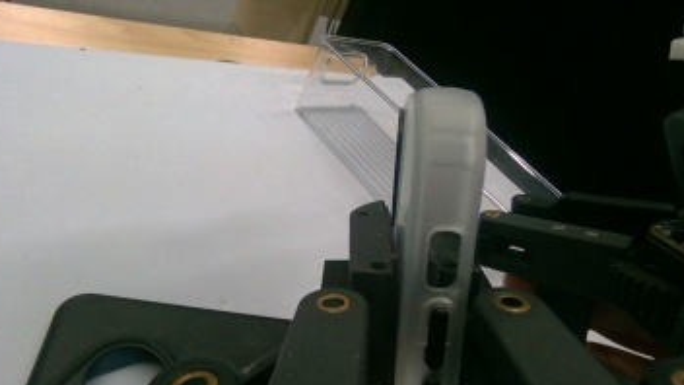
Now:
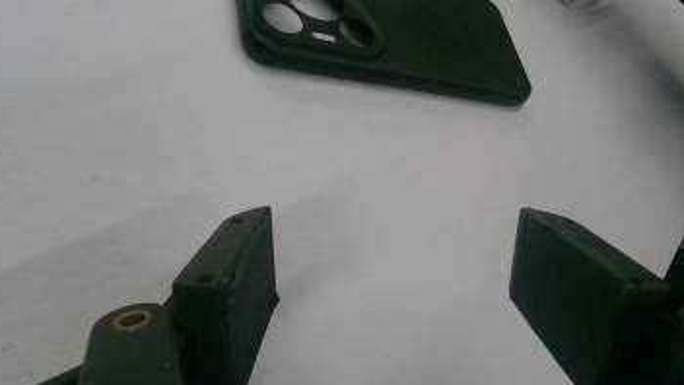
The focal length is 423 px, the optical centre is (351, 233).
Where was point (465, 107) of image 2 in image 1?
out of view
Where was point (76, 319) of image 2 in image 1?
out of view
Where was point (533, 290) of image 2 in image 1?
on the gripper
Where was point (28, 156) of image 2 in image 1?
out of view
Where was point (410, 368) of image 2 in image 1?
out of view
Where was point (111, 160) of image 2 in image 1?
out of view
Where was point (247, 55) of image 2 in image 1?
out of view
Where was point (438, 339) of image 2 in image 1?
out of view
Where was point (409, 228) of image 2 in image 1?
out of view
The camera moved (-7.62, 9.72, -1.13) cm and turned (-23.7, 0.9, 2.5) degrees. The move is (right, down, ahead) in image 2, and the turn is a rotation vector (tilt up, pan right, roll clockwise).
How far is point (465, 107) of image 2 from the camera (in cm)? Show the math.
Match in image 1: out of view, so can't triangulate
Depth by eye ≈ 22.4 cm
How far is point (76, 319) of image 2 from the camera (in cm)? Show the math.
Match in image 1: out of view, so can't triangulate
Depth by eye ≈ 11.6 cm
